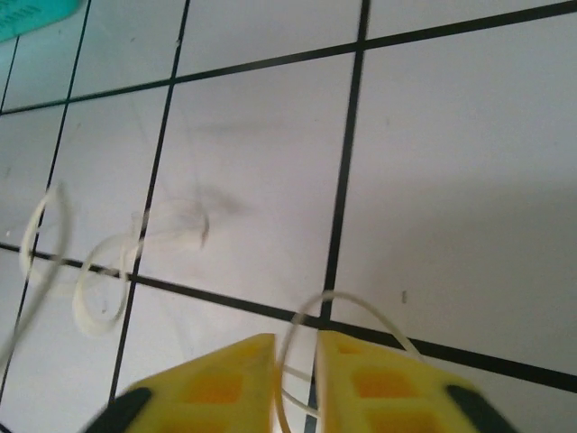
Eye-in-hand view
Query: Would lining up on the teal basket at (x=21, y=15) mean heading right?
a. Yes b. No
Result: b.
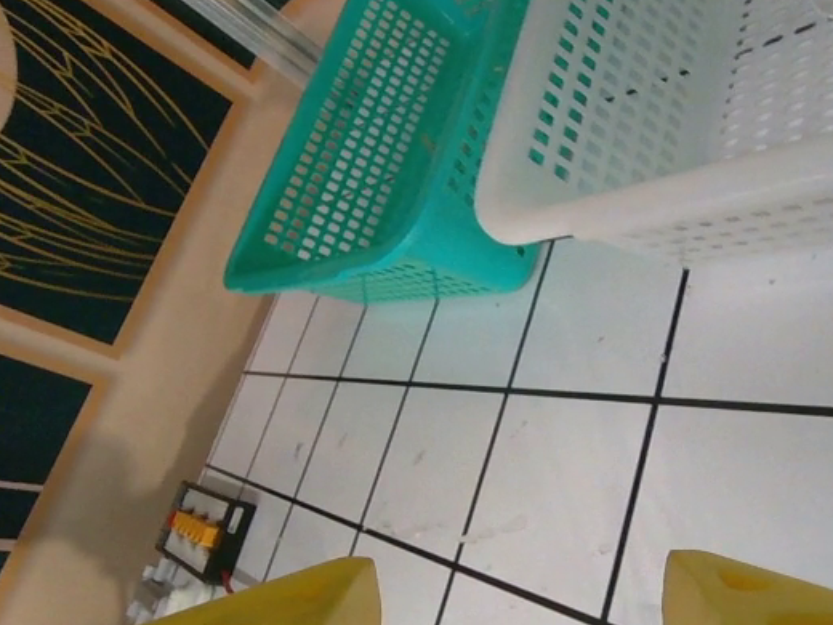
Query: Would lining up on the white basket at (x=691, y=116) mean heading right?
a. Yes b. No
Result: a.
